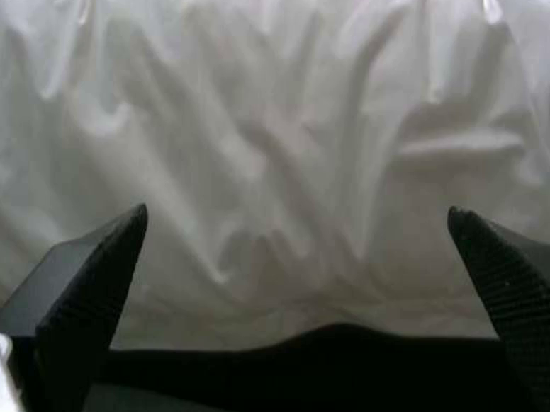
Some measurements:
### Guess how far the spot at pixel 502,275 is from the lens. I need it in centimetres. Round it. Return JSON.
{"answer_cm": 10}

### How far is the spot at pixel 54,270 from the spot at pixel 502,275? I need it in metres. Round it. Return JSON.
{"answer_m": 0.12}

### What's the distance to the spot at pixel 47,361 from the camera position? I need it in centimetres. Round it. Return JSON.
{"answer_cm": 7}

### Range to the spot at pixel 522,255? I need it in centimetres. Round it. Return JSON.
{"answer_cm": 9}

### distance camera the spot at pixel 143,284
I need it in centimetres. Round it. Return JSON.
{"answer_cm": 21}

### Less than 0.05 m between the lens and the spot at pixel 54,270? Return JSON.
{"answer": false}

